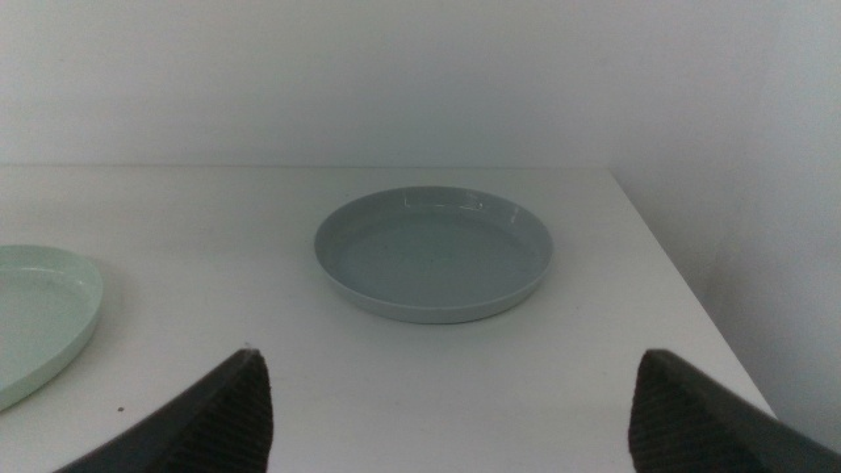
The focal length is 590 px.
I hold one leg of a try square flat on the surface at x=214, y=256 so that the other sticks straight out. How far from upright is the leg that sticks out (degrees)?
0°.
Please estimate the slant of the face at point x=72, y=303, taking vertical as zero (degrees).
88°.
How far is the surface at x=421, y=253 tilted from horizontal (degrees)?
2°.
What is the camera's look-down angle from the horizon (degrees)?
30°.
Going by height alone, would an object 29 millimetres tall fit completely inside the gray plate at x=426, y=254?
No.
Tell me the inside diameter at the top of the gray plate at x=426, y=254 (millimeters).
174 millimetres.
